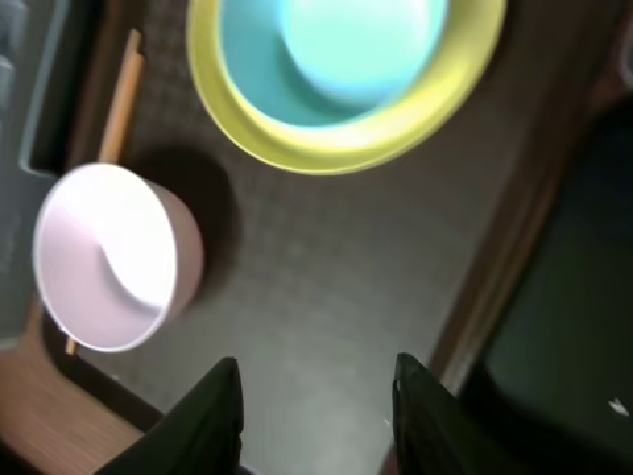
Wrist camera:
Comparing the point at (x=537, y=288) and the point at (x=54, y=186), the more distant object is the point at (x=54, y=186).
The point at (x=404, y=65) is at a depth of 9.4 inches.
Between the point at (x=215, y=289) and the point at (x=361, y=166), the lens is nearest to the point at (x=361, y=166).
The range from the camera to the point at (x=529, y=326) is 9.0 inches.
